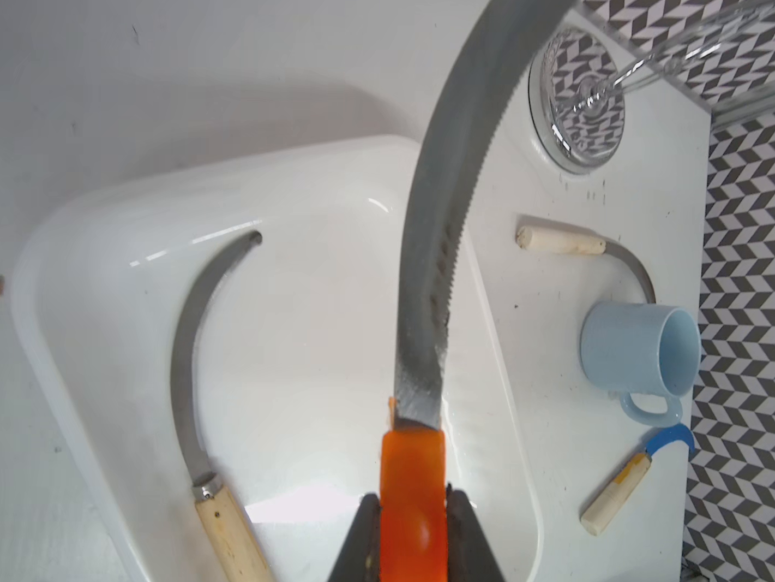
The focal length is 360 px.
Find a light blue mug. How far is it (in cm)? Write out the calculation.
Pixel: (641, 342)
Opposite edges: (636, 420), (642, 304)
Span in pixels = sqrt((642 - 636)**2 + (420 - 304)**2) = 116 px
Real span ~ 13.4 cm
Depth = focal length * real span / span in pixels = 360 * 13.4 / 116 = 41.6 cm
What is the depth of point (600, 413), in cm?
45.7
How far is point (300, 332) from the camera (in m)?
0.285
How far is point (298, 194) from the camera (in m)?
0.284
